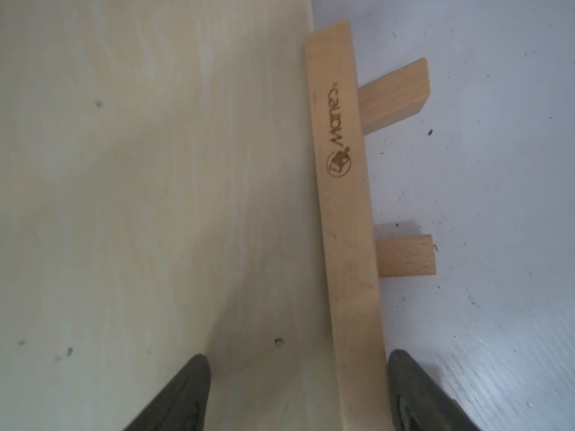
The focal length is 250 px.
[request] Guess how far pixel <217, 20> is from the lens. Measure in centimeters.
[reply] Pixel <217, 20> sits about 10.5 centimeters away.
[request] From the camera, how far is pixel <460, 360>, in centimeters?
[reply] Roughly 12.6 centimeters from the viewpoint.
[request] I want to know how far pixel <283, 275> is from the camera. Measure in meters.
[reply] The depth is 0.100 meters.
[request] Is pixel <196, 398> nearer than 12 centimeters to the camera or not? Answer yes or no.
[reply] yes
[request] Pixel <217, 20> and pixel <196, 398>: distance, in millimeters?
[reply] About 135 millimeters.
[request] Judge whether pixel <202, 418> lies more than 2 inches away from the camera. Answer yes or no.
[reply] yes
